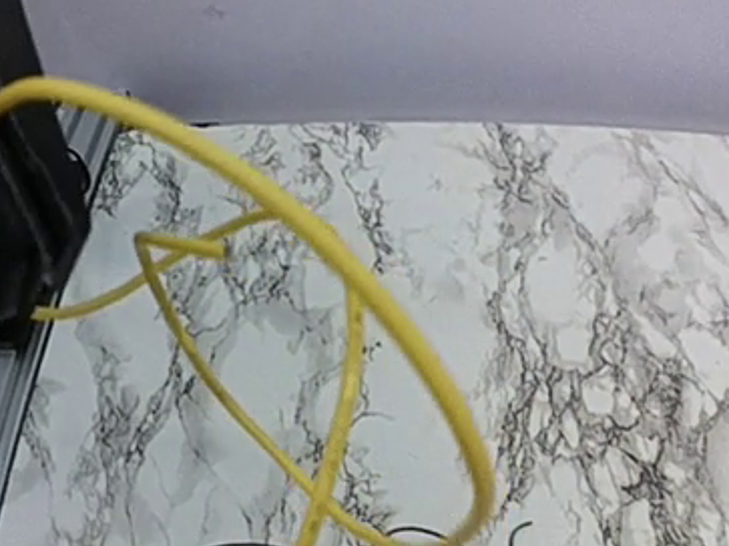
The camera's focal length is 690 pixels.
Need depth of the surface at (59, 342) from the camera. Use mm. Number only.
437

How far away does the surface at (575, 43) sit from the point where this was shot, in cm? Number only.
63.2

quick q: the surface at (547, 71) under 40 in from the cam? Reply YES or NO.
YES

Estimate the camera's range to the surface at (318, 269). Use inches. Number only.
19.2

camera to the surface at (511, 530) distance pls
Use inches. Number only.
14.1

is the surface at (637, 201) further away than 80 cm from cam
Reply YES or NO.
NO

